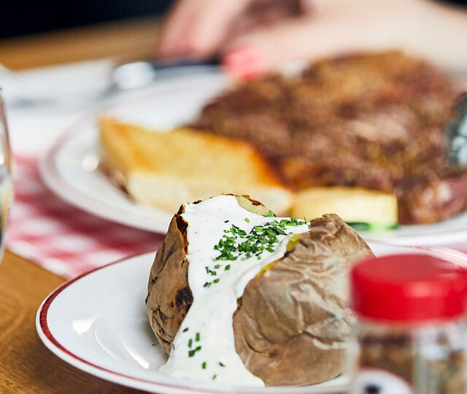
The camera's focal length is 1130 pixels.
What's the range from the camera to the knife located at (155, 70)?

~38.4 in

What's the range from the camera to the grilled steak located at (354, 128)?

~29.7 in

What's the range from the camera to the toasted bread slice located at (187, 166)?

~27.8 in

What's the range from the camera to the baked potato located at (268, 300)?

~17.9 in

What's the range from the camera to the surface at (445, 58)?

~41.3 in

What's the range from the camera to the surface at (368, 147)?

~29.1 in

